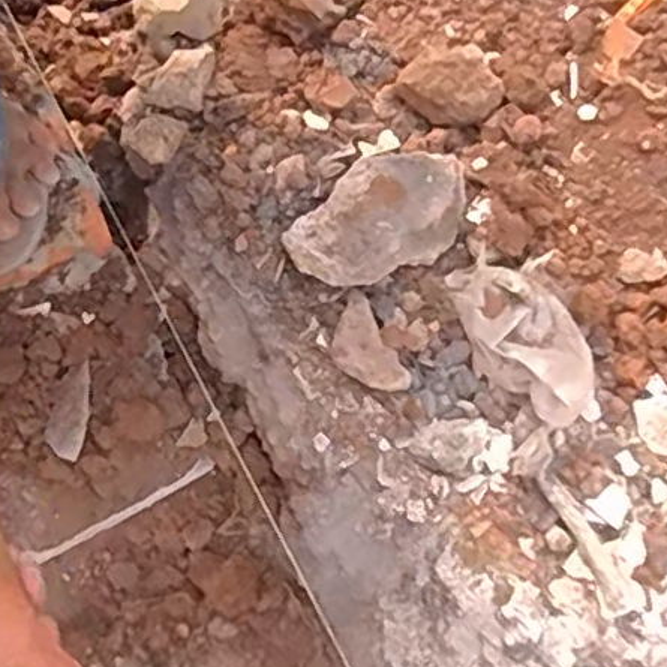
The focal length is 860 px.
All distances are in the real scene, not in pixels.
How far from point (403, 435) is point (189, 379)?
0.706 ft

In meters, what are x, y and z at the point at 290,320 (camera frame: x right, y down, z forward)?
(-0.034, -0.011, 0.668)

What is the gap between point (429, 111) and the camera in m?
0.68

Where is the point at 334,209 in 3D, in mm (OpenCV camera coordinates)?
(1, -94, 650)

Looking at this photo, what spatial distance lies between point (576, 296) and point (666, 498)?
0.508ft

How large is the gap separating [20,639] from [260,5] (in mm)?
535

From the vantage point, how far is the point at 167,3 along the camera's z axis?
0.71 meters

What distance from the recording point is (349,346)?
0.65 metres

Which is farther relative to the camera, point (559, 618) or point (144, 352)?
point (144, 352)

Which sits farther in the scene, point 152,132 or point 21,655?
point 152,132

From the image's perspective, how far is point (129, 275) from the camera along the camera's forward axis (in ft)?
2.50

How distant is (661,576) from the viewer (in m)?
0.64

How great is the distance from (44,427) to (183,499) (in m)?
0.16

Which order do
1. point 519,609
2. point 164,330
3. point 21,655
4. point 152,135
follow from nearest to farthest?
point 21,655 → point 519,609 → point 152,135 → point 164,330

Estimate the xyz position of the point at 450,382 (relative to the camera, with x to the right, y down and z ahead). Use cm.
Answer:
(8.6, 3.6, 66.4)

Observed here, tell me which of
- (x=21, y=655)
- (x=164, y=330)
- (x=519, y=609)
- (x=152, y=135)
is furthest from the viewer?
(x=164, y=330)

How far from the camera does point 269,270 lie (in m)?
0.67

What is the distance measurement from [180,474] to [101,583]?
137 millimetres

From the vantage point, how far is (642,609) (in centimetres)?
63.9

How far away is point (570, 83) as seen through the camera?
2.206ft

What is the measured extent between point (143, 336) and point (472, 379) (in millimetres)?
285

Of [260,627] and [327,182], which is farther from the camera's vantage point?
[260,627]

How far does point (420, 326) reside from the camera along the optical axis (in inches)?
26.13
